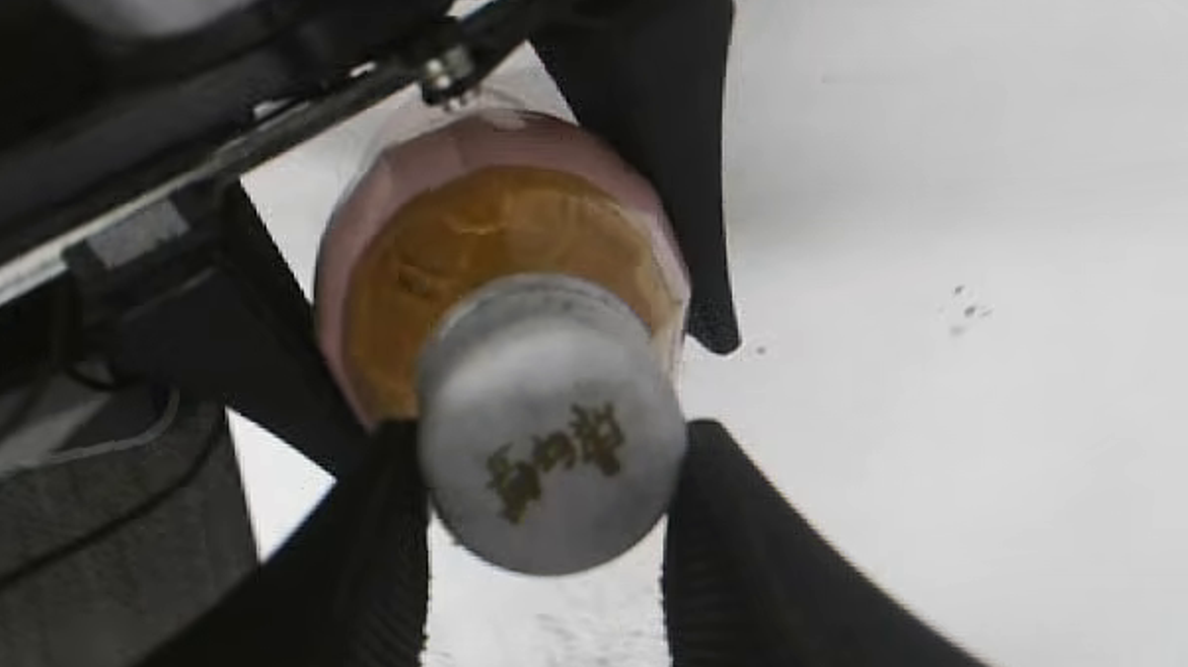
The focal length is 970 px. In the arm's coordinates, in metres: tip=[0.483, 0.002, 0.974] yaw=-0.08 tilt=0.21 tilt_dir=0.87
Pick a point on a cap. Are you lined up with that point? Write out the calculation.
Cap: pixel (551, 425)
Going straight down, the gripper lands at: (552, 496)
Offset right in the image ≈ -0.003 m
Offset up in the image ≈ 0.018 m
Image right, in the arm's axes = (cos(yaw), sin(yaw)) = (cos(-0.08), sin(-0.08)) = (0.997, -0.080)
Image up, in the arm's axes = (-sin(yaw), cos(yaw)) = (0.080, 0.997)
Move = offset right * image right + offset up * image up = -0.003 * (0.997, -0.080) + 0.018 * (0.080, 0.997) = (-0.002, 0.018) m
Target = tip + move = (0.483, 0.002) + (-0.002, 0.018) = (0.481, 0.020) m
Distance to move = sqrt((-0.002)^2 + 0.018^2) = 0.018 m
Lined up (within 0.02 m)? 0.018 < 0.02, so yes
